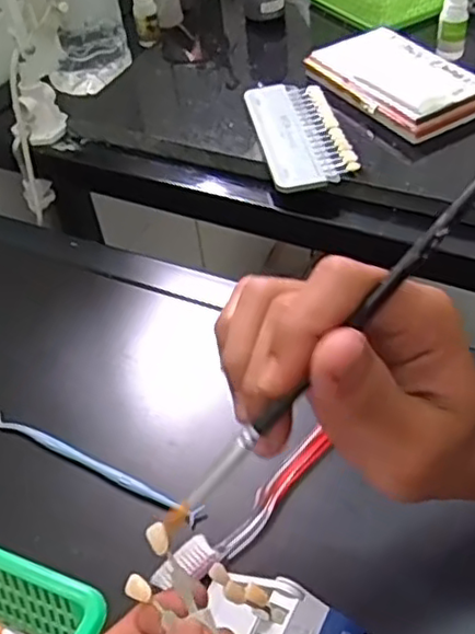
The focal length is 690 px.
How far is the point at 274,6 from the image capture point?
2.320 feet

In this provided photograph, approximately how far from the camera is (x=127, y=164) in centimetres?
60.1

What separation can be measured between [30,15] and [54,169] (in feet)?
0.434

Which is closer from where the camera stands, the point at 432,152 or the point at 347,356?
the point at 347,356

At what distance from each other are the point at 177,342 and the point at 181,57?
478mm

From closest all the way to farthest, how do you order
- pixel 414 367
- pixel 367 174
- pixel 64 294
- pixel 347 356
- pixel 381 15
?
pixel 347 356, pixel 414 367, pixel 367 174, pixel 64 294, pixel 381 15

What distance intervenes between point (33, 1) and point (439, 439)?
0.519m

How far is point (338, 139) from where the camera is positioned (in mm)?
551

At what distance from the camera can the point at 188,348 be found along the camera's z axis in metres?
0.556

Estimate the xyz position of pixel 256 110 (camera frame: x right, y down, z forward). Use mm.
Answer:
(17, -182, 598)

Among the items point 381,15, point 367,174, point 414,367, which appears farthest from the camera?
point 381,15

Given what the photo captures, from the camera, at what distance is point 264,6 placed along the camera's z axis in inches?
27.82

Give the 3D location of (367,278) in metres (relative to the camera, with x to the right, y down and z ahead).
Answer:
(0.045, -0.014, 0.237)

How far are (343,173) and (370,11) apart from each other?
0.862 feet

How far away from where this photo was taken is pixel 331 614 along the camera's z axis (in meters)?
0.356

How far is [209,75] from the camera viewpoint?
893mm

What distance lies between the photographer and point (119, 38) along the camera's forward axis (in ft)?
2.332

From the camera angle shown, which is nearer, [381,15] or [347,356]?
[347,356]

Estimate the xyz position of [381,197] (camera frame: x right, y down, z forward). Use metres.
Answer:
(0.111, -0.093, 0.526)

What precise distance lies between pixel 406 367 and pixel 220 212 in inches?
12.99

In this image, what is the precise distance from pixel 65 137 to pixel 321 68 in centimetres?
24.3

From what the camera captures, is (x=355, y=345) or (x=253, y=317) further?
(x=253, y=317)

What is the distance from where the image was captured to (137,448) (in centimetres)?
56.8
